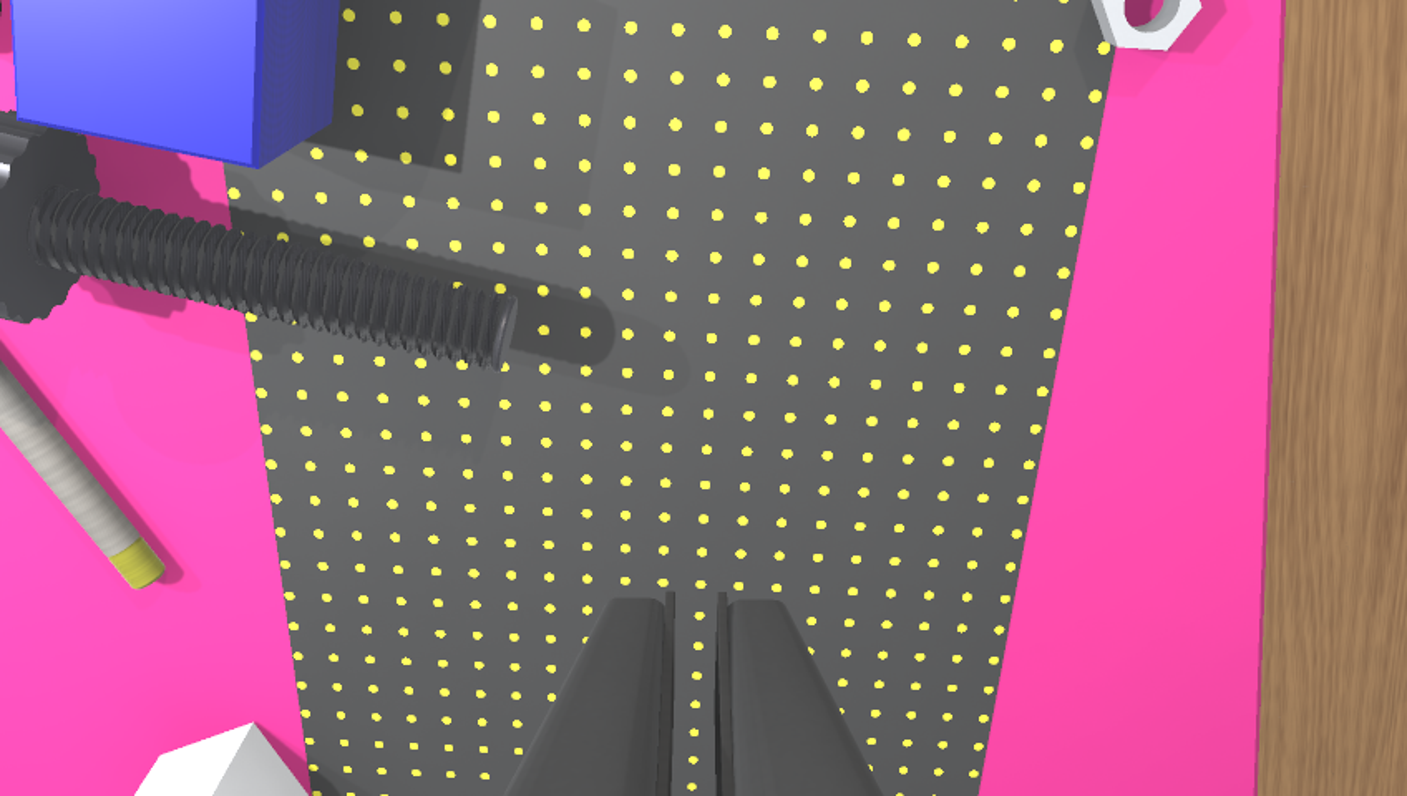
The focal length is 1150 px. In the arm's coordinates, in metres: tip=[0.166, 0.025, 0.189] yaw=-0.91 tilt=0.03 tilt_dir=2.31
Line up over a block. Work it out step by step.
Block: pixel (180, 72)
Going straight down, the gripper lands at: (719, 215)
Gap right in the image ≈ -0.107 m
Gap up in the image ≈ 0.041 m
Image right, in the arm's axes = (cos(yaw), sin(yaw)) = (cos(-0.91), sin(-0.91)) = (0.614, -0.790)
Image up, in the arm's axes = (-sin(yaw), cos(yaw)) = (0.790, 0.614)
Move = gap right · image right + gap up · image up = -0.107 · (0.614, -0.790) + 0.041 · (0.790, 0.614) = (-0.033, 0.110) m
New position = tip + move = (0.166, 0.025) + (-0.033, 0.110) = (0.133, 0.135) m
Distance to move = √((-0.033)² + 0.110²) = 0.115 m
Lined up before moving (within 0.02 m)? 0.115 ≥ 0.02, so no
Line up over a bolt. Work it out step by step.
Bolt: pixel (213, 261)
Going straight down, the gripper lands at: (719, 215)
Gap right in the image ≈ -0.116 m
Gap up in the image ≈ -0.005 m
Image right, in the arm's axes = (cos(yaw), sin(yaw)) = (cos(-0.91), sin(-0.91)) = (0.614, -0.790)
Image up, in the arm's axes = (-sin(yaw), cos(yaw)) = (0.790, 0.614)
Move = gap right · image right + gap up · image up = -0.116 · (0.614, -0.790) + (-0.005) · (0.790, 0.614) = (-0.075, 0.089) m
New position = tip + move = (0.166, 0.025) + (-0.075, 0.089) = (0.091, 0.114) m
Distance to move = √((-0.075)² + 0.089²) = 0.116 m
Lined up before moving (within 0.02 m)? 0.116 ≥ 0.02, so no
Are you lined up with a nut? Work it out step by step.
Nut: pixel (1148, 32)
Going straight down, the gripper lands at: (719, 215)
Gap right in the image ≈ 0.095 m
Gap up in the image ≈ 0.048 m
Image right, in the arm's axes = (cos(yaw), sin(yaw)) = (cos(-0.91), sin(-0.91)) = (0.614, -0.790)
Image up, in the arm's axes = (-sin(yaw), cos(yaw)) = (0.790, 0.614)
Move = gap right · image right + gap up · image up = 0.095 · (0.614, -0.790) + 0.048 · (0.790, 0.614) = (0.096, -0.046) m
New position = tip + move = (0.166, 0.025) + (0.096, -0.046) = (0.262, -0.021) m
Distance to move = √(0.096² + (-0.046)²) = 0.106 m
Lined up (within 0.02 m)? 0.106 ≥ 0.02, so no
